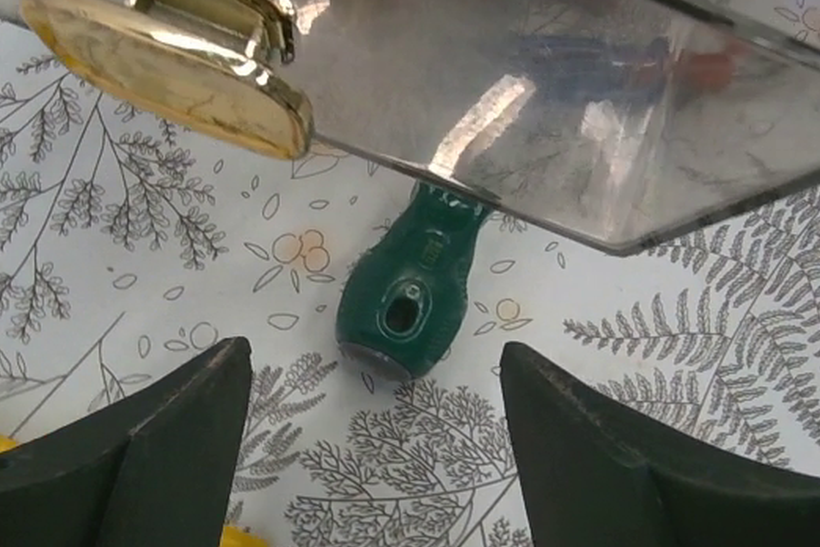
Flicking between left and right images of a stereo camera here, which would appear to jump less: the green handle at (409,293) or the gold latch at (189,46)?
the green handle
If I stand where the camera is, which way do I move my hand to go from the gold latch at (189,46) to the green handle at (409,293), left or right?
right
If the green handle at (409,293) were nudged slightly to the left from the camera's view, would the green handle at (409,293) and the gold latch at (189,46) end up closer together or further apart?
closer together
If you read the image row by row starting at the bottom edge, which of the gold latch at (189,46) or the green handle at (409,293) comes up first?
the green handle
